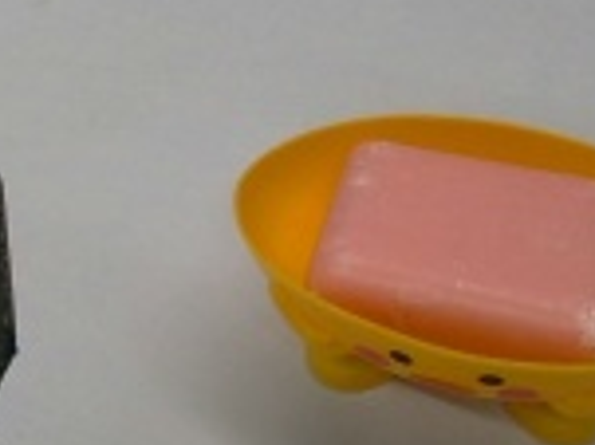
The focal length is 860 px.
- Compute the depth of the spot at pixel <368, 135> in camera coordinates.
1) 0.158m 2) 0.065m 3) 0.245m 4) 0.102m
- 3
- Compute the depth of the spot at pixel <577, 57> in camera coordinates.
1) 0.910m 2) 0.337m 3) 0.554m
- 2
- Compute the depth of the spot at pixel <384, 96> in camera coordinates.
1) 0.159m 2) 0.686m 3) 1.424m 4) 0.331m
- 4
